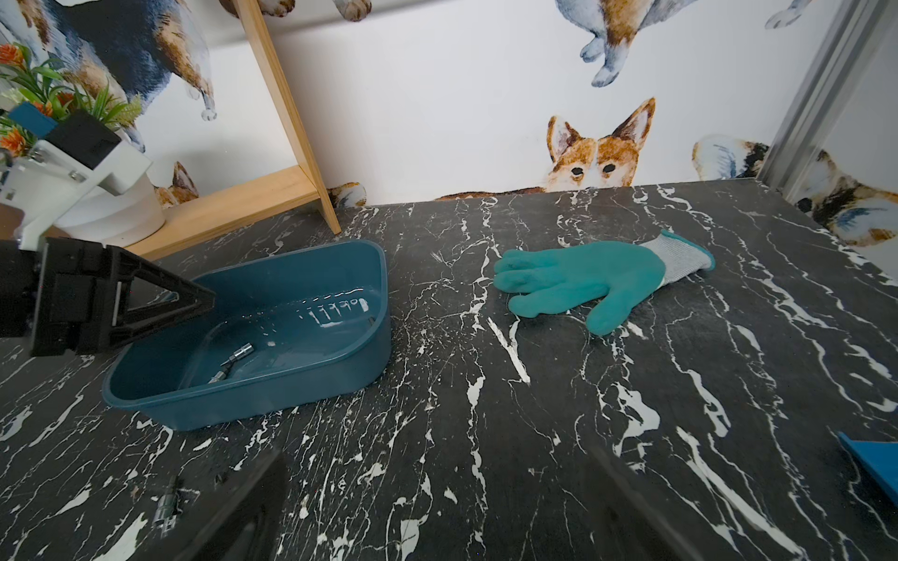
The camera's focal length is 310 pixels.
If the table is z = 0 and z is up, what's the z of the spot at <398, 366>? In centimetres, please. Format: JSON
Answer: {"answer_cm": 0.0}
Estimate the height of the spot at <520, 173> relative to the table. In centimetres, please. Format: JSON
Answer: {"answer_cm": 1.9}
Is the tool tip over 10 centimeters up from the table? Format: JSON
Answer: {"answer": true}
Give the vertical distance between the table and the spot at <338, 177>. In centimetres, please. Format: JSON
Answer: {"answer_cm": 4.3}
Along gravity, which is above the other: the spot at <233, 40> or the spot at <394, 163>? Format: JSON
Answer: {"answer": "spot at <233, 40>"}
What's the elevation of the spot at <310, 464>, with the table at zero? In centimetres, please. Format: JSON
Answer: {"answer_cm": 0.0}
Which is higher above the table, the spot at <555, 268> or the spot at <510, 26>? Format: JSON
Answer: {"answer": "spot at <510, 26>"}
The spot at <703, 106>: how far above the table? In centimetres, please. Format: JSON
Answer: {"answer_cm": 8.6}
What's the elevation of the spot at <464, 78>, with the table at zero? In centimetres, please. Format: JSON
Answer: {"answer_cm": 16.1}
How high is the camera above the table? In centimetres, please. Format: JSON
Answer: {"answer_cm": 24.9}
